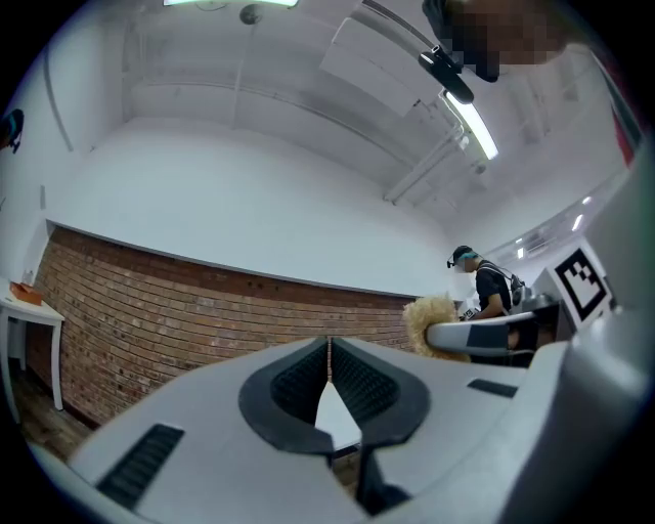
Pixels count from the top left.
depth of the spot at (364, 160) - 1.95 m
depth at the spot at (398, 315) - 1.58 m
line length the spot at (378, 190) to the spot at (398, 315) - 1.76 m
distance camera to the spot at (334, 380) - 0.10 m
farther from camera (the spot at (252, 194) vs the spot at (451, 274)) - the spot at (451, 274)
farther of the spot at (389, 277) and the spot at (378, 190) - the spot at (378, 190)
